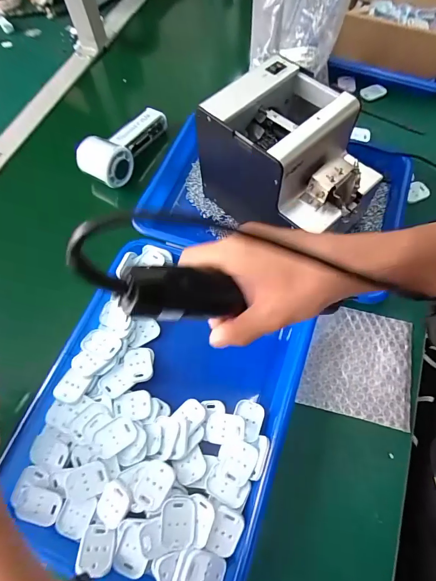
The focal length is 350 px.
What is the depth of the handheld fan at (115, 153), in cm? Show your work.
Opposite edges: (151, 107), (97, 180)
True span ≈ 13.4 cm
Apparent span = √((151 − 97)² + (180 − 107)²) = 91 px
Depth = focal length × true span ÷ apparent span = 350 × 13.4 ÷ 91 = 51.5 cm
